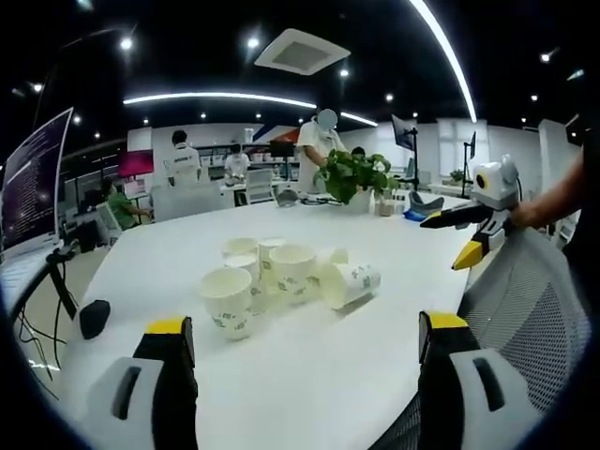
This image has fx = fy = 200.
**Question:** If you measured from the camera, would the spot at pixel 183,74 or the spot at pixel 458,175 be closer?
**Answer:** The spot at pixel 183,74

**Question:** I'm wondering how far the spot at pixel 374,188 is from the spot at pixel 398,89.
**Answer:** Roughly 4.29 m

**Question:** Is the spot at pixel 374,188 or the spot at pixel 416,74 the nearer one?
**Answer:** The spot at pixel 374,188

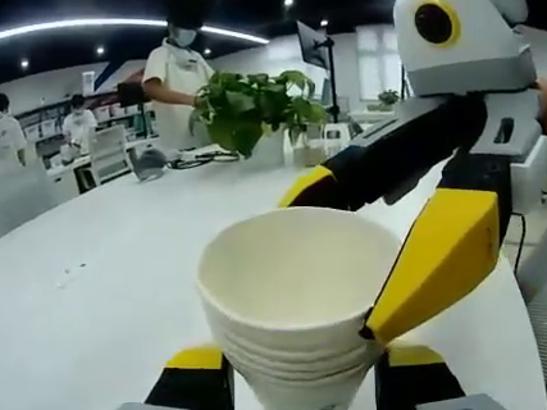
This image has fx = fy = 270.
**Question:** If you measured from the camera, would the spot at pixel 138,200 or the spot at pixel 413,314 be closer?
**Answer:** The spot at pixel 413,314

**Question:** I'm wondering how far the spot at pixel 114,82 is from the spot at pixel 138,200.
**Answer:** Roughly 5.67 m

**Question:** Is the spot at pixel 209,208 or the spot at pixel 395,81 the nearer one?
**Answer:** The spot at pixel 209,208

